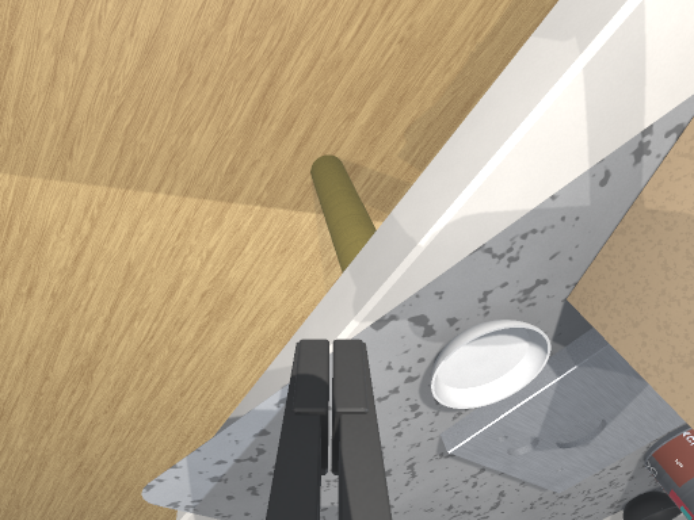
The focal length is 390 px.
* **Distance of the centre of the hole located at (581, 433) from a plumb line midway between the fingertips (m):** 0.190
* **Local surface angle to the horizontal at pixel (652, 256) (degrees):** 90
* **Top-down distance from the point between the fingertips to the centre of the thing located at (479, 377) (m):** 0.088
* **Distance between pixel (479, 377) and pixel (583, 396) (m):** 0.060
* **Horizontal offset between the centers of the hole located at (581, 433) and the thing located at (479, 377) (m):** 0.102
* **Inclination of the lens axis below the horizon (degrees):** 52
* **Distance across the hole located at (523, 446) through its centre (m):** 0.018
